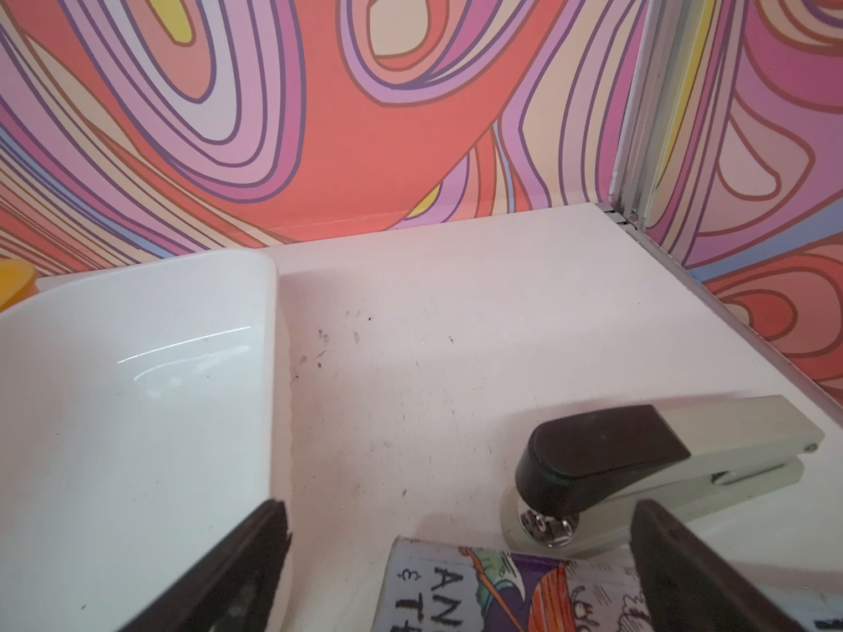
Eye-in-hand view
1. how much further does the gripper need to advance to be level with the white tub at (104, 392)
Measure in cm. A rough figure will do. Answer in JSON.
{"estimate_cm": 14}
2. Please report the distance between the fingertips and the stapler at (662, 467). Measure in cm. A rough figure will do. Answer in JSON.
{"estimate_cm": 10}
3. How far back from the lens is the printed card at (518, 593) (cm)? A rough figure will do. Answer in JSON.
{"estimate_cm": 14}
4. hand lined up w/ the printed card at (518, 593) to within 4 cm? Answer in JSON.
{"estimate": false}
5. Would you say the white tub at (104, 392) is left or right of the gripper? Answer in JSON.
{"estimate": "left"}
